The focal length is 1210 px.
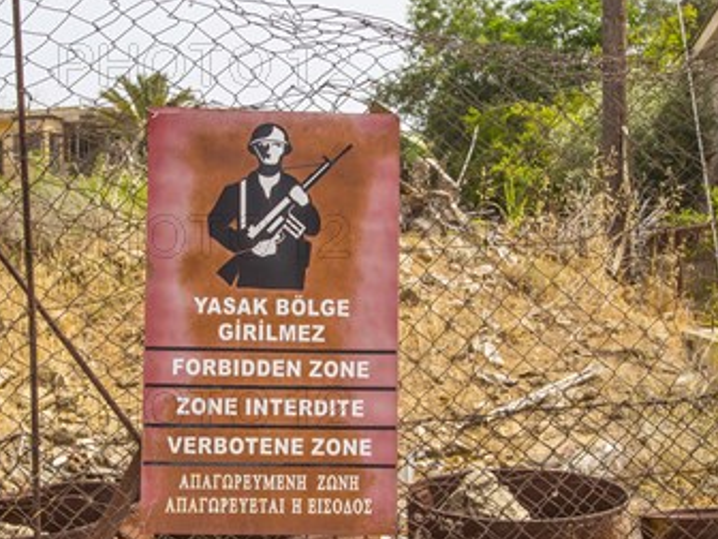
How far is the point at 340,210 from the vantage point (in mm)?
3242

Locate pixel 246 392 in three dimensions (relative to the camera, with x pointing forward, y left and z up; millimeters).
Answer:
(3129, 290, -318)

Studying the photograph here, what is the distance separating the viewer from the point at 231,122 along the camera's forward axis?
3200 millimetres

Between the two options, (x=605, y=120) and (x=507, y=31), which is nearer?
(x=605, y=120)

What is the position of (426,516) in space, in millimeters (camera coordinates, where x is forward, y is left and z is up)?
(3618, -199, -733)

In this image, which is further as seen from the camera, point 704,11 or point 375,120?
point 704,11

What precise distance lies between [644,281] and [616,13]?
3510 millimetres

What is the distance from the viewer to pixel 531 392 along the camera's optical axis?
8307 millimetres

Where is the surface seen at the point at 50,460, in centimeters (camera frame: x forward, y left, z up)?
(627, 162, -101)

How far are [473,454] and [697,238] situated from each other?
4.31m

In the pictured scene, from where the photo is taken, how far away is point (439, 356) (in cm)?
895

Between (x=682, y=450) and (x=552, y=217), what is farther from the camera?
(x=552, y=217)

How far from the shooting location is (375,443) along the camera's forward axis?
10.5ft

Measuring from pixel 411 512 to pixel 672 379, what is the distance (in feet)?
17.3

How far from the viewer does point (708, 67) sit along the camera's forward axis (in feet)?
12.4

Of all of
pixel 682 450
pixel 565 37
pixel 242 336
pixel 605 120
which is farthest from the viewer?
pixel 565 37

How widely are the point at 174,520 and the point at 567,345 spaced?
614 cm

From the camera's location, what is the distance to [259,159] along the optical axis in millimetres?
3209

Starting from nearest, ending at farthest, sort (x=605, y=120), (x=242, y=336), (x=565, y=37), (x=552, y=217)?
(x=242, y=336), (x=552, y=217), (x=605, y=120), (x=565, y=37)

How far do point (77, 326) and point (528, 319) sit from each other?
329 cm

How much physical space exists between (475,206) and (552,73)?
9.16 meters

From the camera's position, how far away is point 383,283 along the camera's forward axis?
127 inches

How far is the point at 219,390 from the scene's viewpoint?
3128 millimetres
